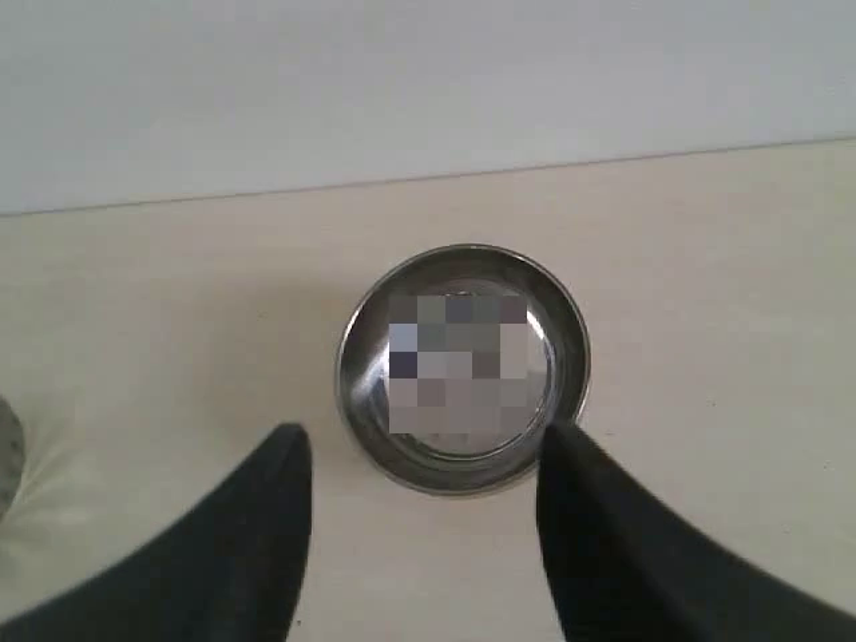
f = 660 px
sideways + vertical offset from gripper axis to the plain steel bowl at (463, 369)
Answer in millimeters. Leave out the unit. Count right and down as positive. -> 27, 114
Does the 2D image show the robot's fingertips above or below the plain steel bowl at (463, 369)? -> below
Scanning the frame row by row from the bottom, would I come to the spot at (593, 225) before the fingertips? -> no
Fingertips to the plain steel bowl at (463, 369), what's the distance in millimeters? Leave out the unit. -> 287
